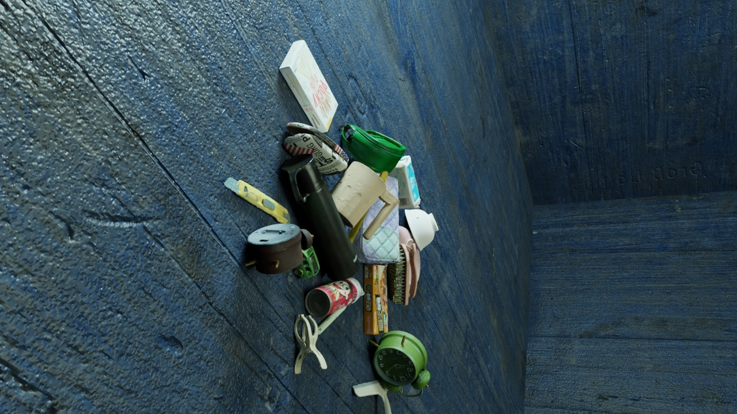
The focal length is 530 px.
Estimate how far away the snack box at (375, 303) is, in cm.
119.2
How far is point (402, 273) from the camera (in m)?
1.210
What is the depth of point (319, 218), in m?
0.918
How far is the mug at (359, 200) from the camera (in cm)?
103.2
